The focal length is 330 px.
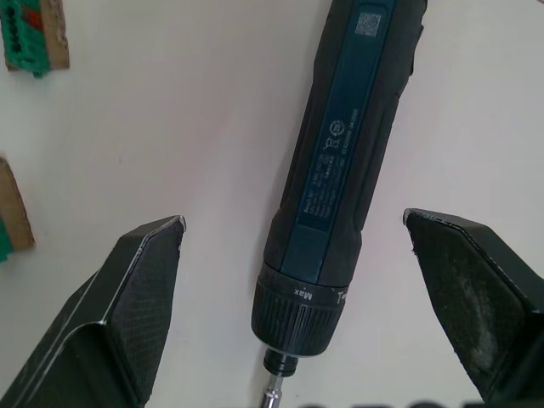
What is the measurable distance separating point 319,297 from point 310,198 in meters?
0.04

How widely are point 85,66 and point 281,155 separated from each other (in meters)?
0.10

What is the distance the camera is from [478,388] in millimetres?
71

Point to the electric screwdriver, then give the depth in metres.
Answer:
(340, 170), 0.126 metres

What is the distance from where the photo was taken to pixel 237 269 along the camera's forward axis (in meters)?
0.16

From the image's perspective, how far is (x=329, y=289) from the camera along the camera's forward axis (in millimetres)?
129

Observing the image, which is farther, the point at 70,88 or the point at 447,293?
the point at 70,88

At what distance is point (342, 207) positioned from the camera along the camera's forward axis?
0.13m

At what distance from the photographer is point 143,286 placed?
7.1 centimetres

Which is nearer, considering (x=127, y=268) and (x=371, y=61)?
(x=127, y=268)

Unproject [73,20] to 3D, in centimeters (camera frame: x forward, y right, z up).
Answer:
(15.3, -9.1, 8.4)

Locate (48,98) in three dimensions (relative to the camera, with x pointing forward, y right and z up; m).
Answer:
(0.156, -0.104, 0.049)

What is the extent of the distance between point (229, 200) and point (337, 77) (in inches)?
2.78

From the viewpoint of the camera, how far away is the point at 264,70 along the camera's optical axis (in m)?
0.15

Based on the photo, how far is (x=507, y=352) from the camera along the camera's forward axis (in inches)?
2.48

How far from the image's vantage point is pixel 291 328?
5.09 inches
